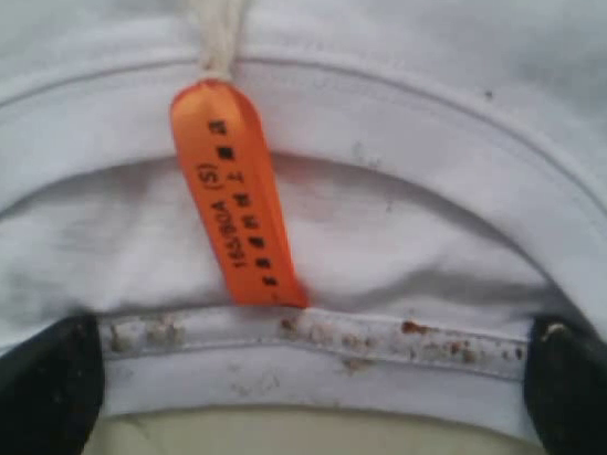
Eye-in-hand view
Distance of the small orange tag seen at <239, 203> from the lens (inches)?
3.6
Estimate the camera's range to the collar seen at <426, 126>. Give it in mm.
102
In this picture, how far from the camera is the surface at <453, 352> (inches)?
4.6
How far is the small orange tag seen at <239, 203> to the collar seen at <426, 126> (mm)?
39
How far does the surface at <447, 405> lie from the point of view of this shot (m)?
0.122
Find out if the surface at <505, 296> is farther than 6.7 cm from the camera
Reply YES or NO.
YES.
